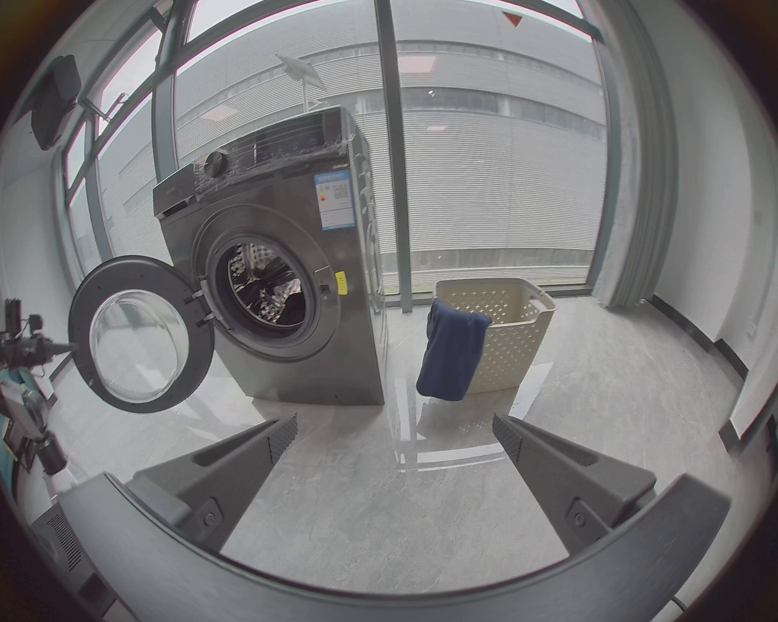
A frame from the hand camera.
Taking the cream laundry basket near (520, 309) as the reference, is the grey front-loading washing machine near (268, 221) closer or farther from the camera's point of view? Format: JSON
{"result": "closer"}

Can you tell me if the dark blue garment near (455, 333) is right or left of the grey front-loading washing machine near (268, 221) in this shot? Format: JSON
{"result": "right"}

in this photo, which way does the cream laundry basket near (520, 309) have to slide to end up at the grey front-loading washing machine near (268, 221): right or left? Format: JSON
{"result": "left"}

